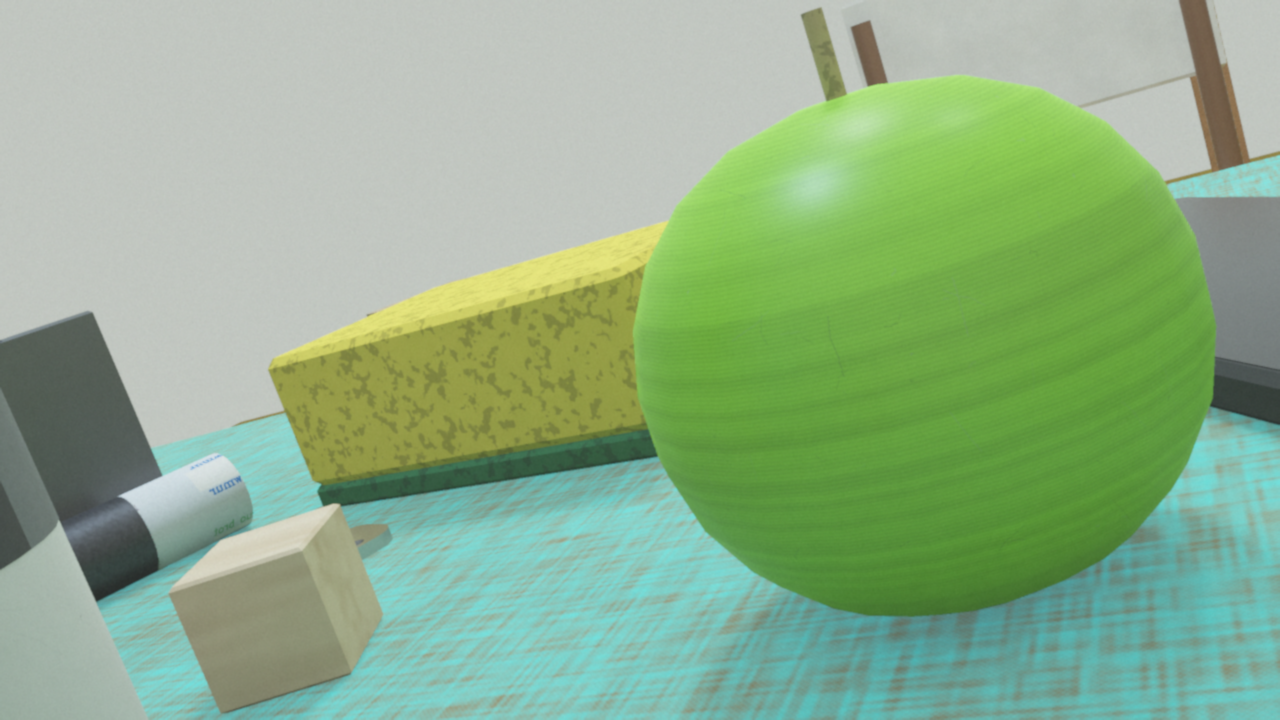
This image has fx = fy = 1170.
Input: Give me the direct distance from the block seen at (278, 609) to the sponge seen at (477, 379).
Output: Roughly 89 millimeters.
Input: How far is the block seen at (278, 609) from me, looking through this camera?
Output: Roughly 178 millimeters.
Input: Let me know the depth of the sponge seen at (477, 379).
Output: Roughly 258 millimeters.
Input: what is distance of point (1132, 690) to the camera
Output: Roughly 111 millimeters.
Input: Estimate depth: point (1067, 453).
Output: Roughly 110 millimeters.
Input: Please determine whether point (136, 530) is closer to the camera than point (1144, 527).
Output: No.
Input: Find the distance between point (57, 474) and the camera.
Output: Roughly 291 millimeters.
